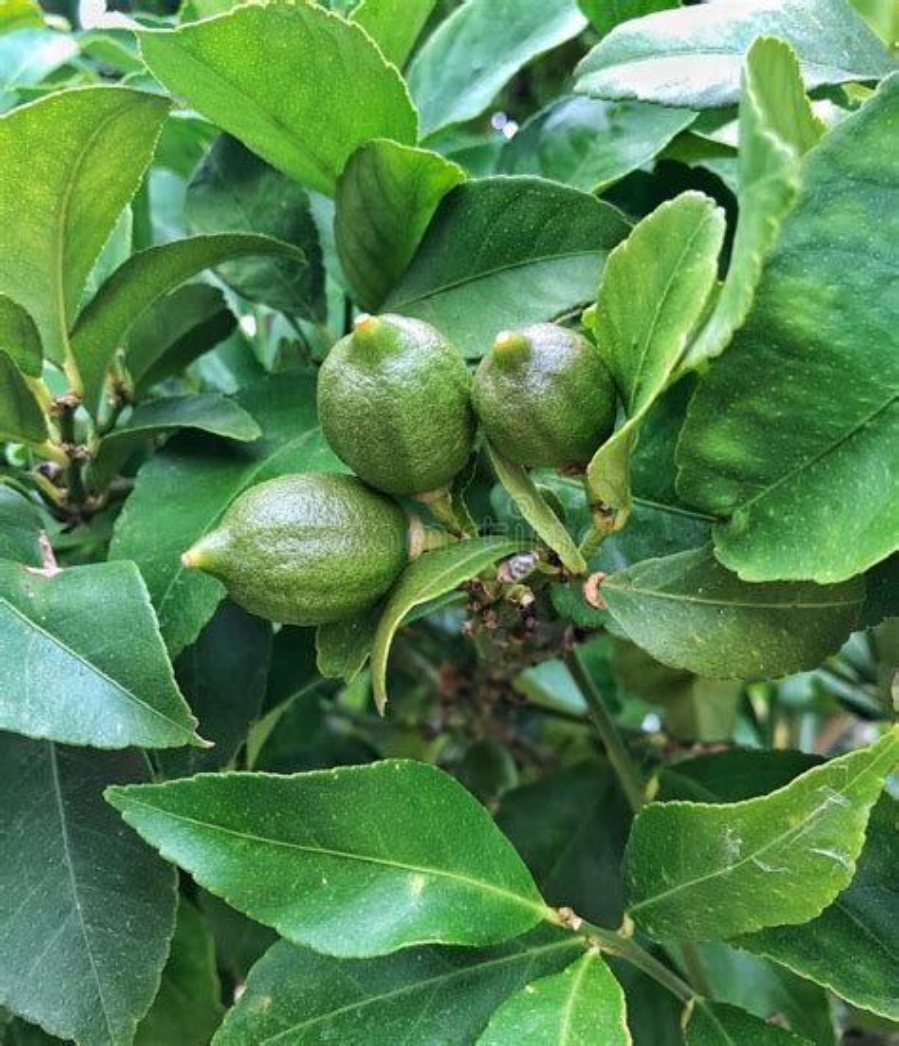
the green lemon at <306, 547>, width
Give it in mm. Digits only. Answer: 29
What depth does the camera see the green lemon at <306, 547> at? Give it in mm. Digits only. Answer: 351
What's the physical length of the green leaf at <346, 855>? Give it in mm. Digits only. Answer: 85
